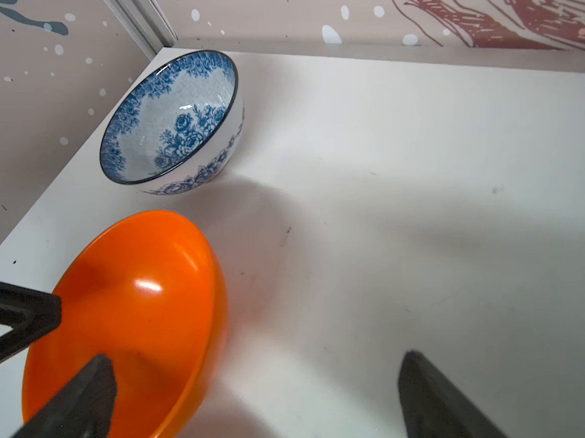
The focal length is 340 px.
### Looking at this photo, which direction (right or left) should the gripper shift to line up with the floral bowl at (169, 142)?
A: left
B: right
A: left

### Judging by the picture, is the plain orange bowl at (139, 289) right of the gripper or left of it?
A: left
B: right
A: left

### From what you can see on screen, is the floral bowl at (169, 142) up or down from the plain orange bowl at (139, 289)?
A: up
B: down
A: up

